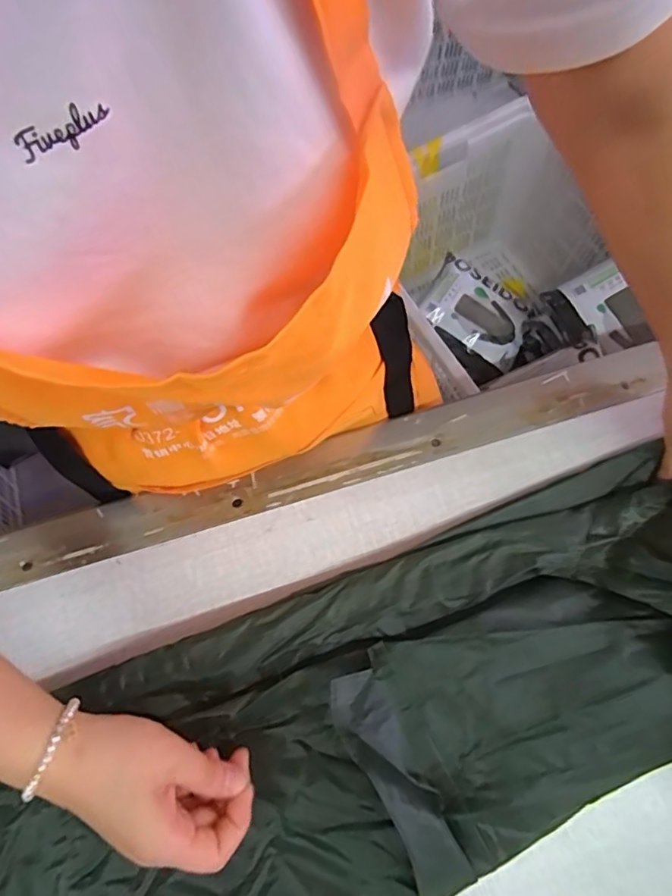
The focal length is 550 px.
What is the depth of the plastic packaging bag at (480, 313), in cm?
124.8
